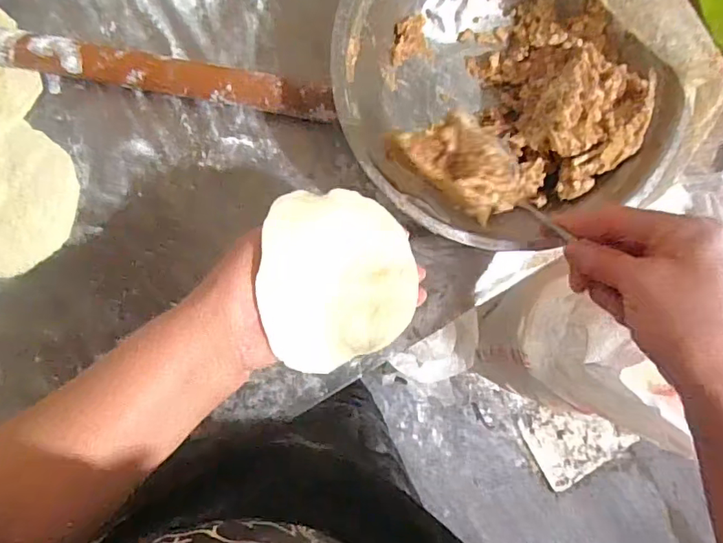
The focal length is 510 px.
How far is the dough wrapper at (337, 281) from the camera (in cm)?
30.4
